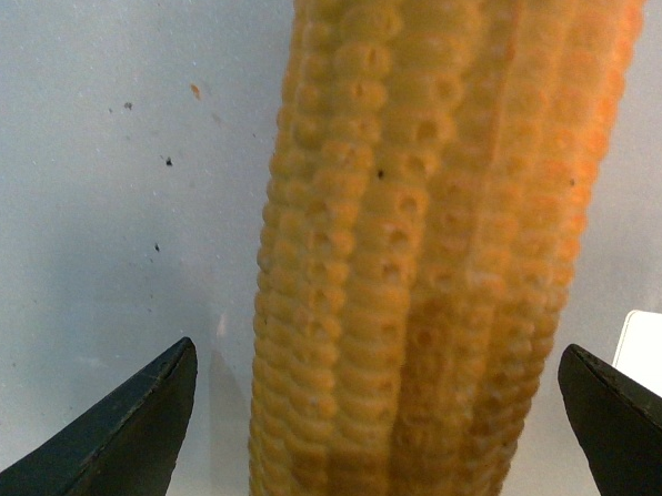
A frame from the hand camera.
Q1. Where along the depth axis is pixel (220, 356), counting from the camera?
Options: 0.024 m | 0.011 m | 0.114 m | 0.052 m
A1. 0.114 m

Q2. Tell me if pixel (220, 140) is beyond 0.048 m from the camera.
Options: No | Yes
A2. Yes

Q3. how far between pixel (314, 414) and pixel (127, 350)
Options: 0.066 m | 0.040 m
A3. 0.066 m

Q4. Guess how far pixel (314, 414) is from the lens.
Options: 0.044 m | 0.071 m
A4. 0.071 m

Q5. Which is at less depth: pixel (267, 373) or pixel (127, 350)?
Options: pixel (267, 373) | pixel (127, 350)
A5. pixel (267, 373)

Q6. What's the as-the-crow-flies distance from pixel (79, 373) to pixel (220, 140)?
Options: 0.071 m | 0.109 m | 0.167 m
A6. 0.071 m

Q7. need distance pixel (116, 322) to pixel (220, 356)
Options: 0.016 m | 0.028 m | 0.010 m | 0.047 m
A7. 0.028 m

